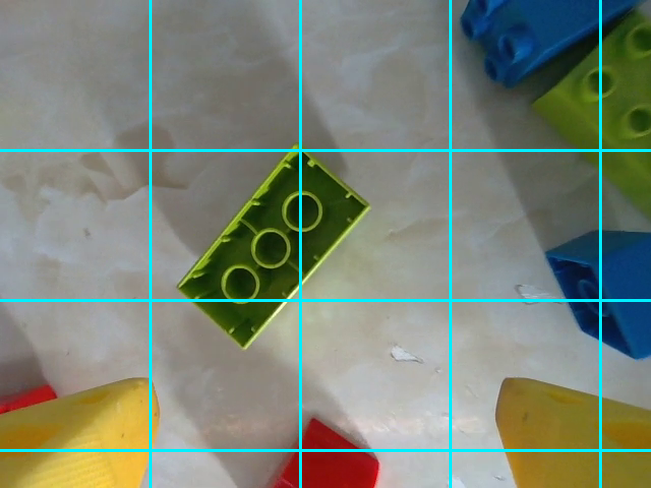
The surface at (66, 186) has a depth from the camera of 161 millimeters.
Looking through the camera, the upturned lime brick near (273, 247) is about 139 millimeters away.
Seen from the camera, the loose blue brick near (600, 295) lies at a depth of 119 millimeters.
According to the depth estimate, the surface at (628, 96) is 117 millimeters from the camera.
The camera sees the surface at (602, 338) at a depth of 127 millimeters.
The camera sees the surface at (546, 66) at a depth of 137 millimeters.
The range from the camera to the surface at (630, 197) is 135 millimeters.
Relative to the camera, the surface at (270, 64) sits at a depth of 149 millimeters.
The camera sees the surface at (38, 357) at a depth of 167 millimeters.
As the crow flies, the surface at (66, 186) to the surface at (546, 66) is 187 millimeters.
